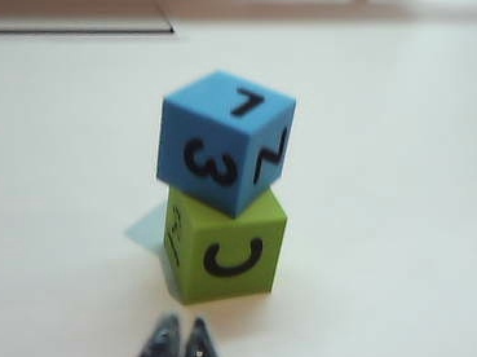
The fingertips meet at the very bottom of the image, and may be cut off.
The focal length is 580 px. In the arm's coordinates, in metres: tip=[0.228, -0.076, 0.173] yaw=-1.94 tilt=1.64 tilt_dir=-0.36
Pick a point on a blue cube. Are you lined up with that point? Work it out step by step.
Blue cube: pixel (225, 140)
Going straight down, the gripper lands: below the picture
Error right in the picture ~ 0.005 m
Error up in the picture ~ 0.172 m
Picture right, in the arm's axes = (cos(yaw), sin(yaw)) = (cos(-1.94), sin(-1.94)) = (-0.361, -0.933)
Picture up, in the arm's axes = (-sin(yaw), cos(yaw)) = (0.933, -0.361)
Move = error right * picture right + error up * picture up = 0.005 * (-0.361, -0.933) + 0.172 * (0.933, -0.361) = (0.159, -0.067) m
Goal = tip + move = (0.228, -0.076) + (0.159, -0.067) = (0.387, -0.143) m
Length of the move = sqrt(0.159**2 + (-0.067)**2) = 0.173 m
Lined up (within 0.02 m)? 0.173 >= 0.02, so no
